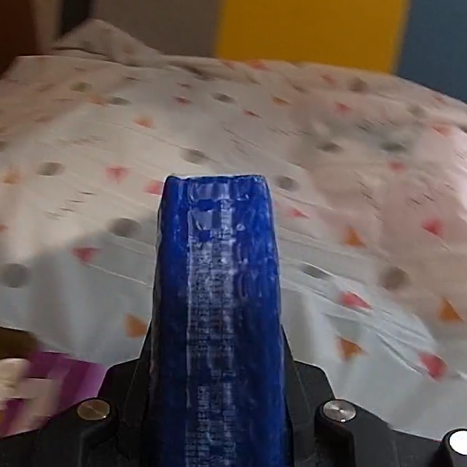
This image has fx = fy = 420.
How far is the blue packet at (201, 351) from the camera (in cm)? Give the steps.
Real size ~ 2.6 cm
Opposite edges: (151, 353), (284, 349)
Apparent size = sqrt((284 - 151)**2 + (353 - 349)**2) = 133 px
Distance from the camera = focal length * real size / apparent size = 420 * 2.6 / 133 = 8.2 cm
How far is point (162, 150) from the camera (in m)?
0.583
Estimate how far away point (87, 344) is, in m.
0.375
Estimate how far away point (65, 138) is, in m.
0.587
